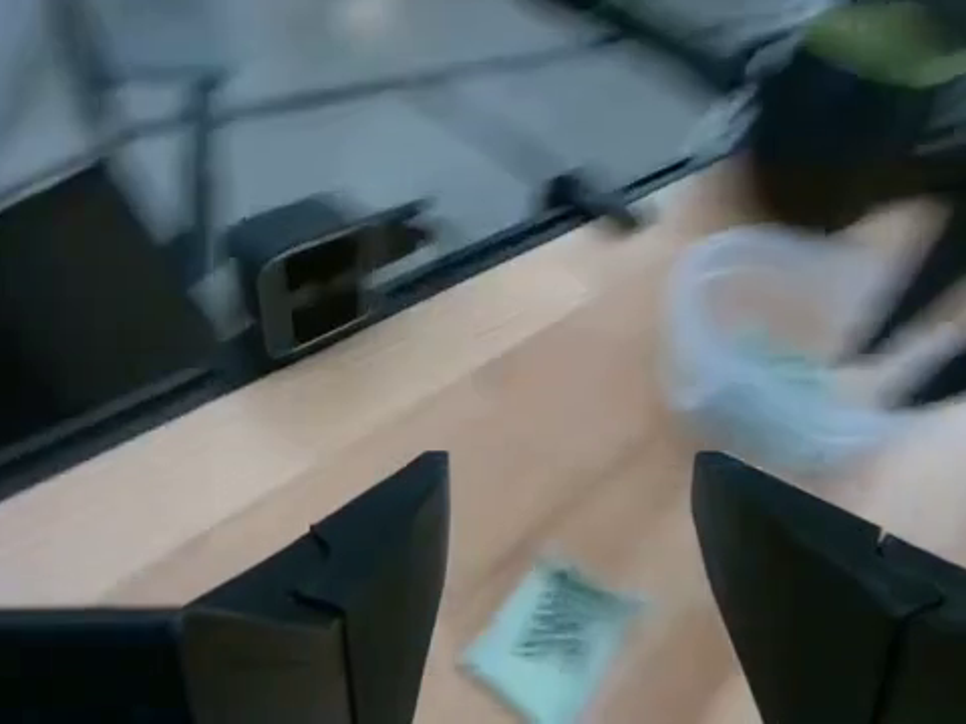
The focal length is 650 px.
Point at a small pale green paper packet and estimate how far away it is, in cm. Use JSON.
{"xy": [540, 656], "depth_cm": 18.7}
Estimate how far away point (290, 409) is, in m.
0.236
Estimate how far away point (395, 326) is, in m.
0.275
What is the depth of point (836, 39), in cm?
33.2
